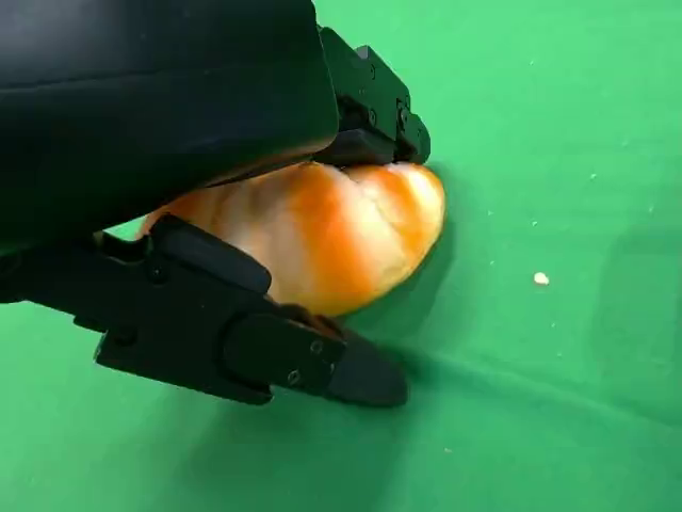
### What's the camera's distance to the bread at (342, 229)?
about 116 mm

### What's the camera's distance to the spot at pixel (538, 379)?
about 111 mm

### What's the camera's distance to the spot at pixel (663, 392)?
about 100 mm

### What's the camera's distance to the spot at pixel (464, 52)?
about 250 mm

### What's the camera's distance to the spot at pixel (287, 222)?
about 114 mm

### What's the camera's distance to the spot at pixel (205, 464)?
about 126 mm

